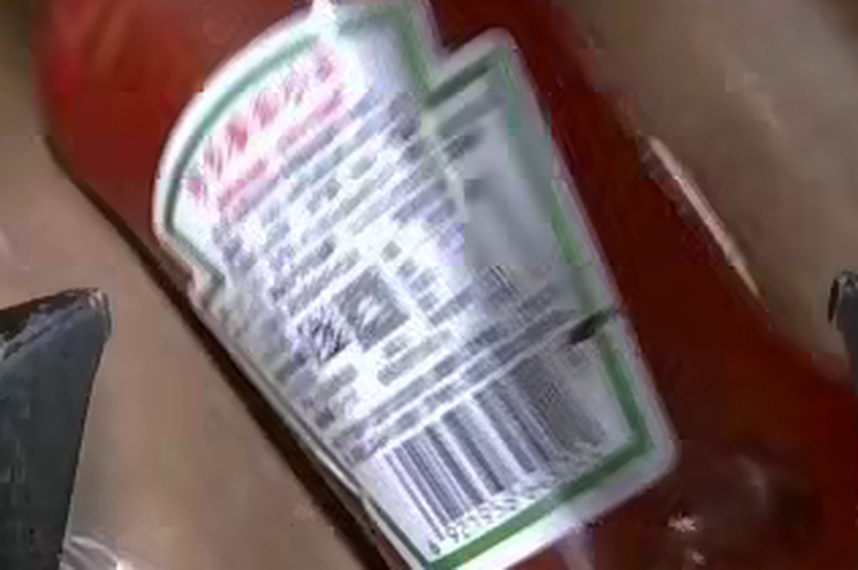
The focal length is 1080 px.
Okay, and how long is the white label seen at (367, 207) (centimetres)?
I'd guess 6.1 centimetres.
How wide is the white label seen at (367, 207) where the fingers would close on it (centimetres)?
4.2 centimetres or so.
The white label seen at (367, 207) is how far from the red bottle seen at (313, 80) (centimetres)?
1.5 centimetres or so.
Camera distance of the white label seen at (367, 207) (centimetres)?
Its depth is about 11.3 centimetres.
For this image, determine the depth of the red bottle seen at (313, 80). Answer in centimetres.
It's about 11.4 centimetres away.
